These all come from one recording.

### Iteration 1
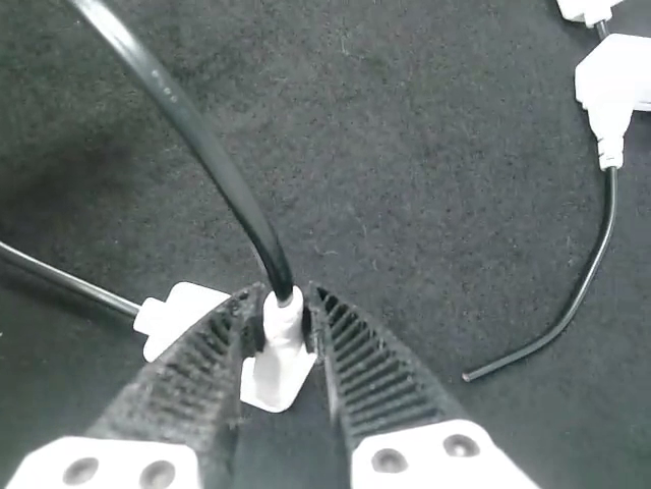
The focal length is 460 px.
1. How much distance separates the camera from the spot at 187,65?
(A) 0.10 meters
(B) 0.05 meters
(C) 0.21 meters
(C) 0.21 meters

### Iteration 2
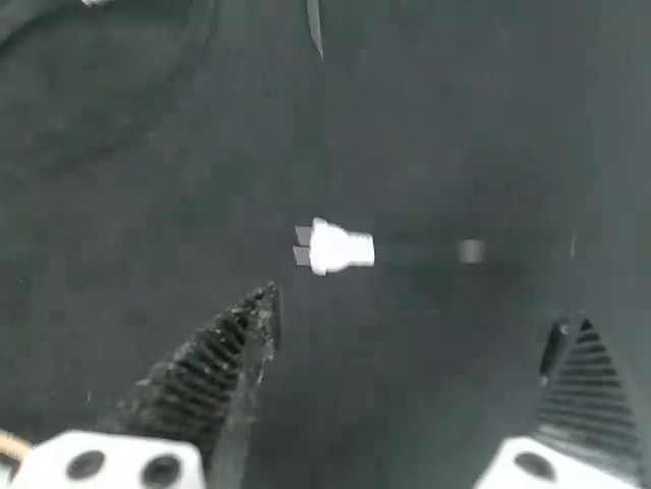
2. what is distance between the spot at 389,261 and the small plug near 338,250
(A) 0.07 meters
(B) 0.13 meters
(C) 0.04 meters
(C) 0.04 meters
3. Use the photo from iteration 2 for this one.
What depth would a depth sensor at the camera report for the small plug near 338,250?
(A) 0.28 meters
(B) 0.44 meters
(A) 0.28 meters
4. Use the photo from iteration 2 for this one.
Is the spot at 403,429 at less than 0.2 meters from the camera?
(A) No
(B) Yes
(A) No
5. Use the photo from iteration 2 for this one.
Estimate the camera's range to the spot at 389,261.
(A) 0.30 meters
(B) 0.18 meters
(A) 0.30 meters
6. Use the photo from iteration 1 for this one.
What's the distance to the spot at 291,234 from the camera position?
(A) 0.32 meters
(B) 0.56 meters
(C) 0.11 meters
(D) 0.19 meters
(D) 0.19 meters
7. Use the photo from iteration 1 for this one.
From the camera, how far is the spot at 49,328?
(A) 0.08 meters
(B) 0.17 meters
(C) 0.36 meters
(B) 0.17 meters
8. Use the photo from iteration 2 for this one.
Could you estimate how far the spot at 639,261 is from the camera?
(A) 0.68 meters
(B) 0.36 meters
(B) 0.36 meters
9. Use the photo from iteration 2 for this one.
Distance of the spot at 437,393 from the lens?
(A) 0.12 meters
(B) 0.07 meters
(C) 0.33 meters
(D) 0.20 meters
(C) 0.33 meters
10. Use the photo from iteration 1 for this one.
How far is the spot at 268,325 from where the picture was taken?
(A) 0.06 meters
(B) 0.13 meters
(B) 0.13 meters
